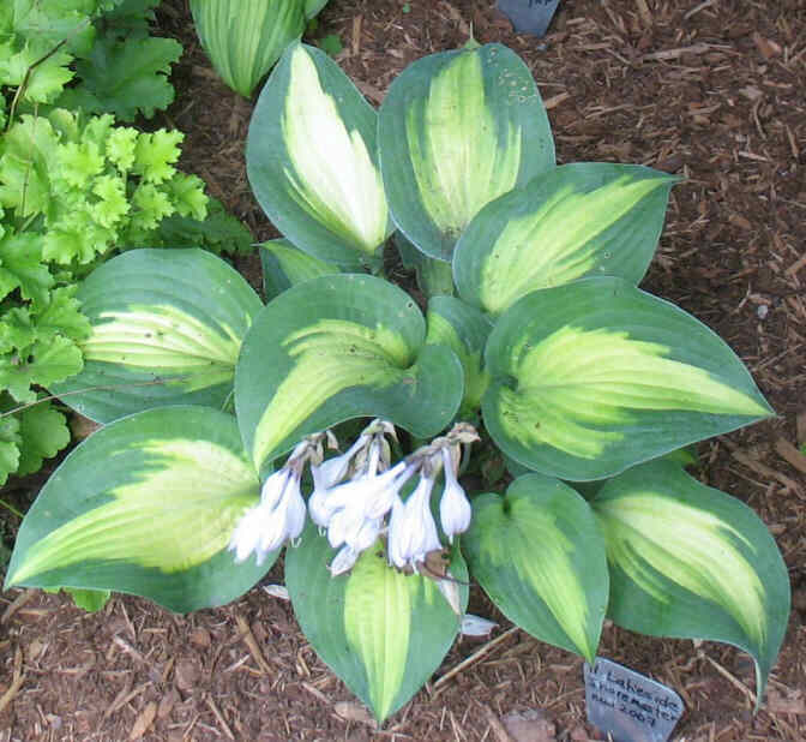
the variegated hosta leaf at (x=607, y=381) width across:
11.1 centimeters.
distance camera to the tubular flower at (x=452, y=501):
67.1 centimeters.
the tubular flower at (x=452, y=501) width across:
1.4 centimeters.
line length the second plant tag at (x=629, y=704) to the variegated hosta leaf at (x=607, y=381):
21.5 centimeters.
longest side of the second plant tag at (x=629, y=704):
6.3 centimeters.
distance from the tubular flower at (x=452, y=501) to the flower cluster at (x=361, y=500):
5.1 centimeters.
the tubular flower at (x=452, y=501) longest dimension:
5.0 centimeters.
